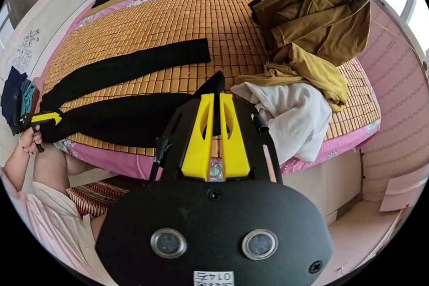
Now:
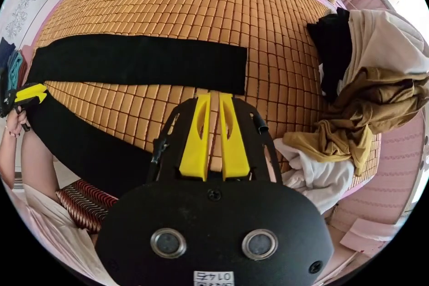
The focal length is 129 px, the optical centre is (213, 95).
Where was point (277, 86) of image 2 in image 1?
[228, 55]
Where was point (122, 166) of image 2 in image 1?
[126, 129]
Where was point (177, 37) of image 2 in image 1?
[159, 45]
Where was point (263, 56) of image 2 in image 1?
[216, 42]
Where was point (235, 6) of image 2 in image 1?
[194, 19]
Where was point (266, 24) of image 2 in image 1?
[217, 24]
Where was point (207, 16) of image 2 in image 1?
[176, 30]
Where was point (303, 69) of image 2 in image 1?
[250, 42]
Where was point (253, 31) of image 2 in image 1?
[208, 30]
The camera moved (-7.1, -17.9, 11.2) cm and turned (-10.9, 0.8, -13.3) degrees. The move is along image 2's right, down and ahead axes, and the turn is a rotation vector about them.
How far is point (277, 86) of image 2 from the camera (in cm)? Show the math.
Same point in image 1: (228, 55)
Lens distortion: too large to triangulate
Estimated depth: about 29.7 cm
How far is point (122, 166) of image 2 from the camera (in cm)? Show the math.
Same point in image 1: (126, 129)
Lens distortion: too large to triangulate
Estimated depth: about 21.6 cm
